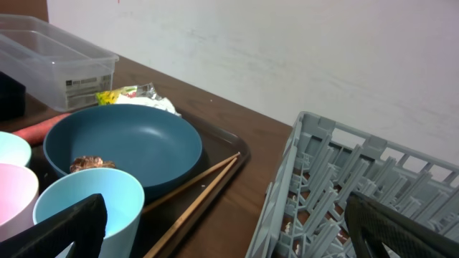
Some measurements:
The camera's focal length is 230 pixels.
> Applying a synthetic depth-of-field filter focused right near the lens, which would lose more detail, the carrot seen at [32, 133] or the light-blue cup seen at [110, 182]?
The carrot.
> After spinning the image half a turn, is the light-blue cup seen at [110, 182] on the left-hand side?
No.
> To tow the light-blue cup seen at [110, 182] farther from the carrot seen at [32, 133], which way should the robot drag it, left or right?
Right.
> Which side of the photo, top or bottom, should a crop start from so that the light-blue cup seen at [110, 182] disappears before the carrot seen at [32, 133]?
Bottom.
